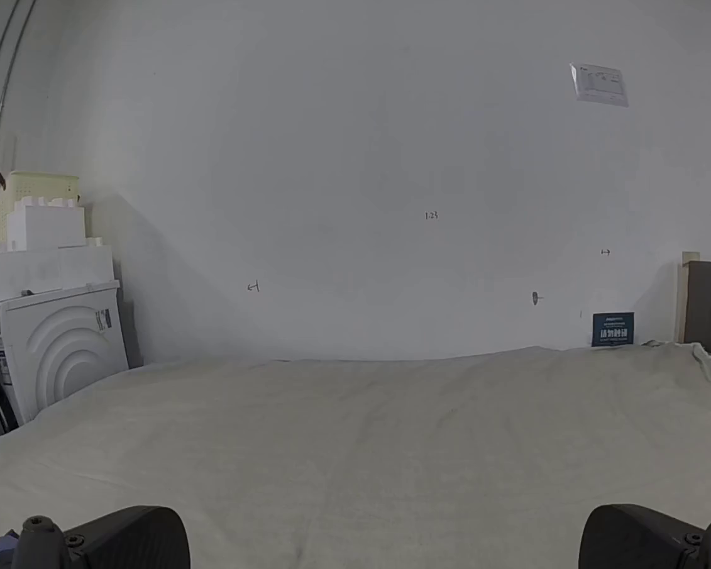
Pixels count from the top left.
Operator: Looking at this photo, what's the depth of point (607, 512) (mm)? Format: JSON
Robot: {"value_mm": 61}
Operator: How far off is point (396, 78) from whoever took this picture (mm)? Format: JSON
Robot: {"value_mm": 1120}
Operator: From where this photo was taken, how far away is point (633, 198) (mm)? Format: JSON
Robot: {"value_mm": 985}
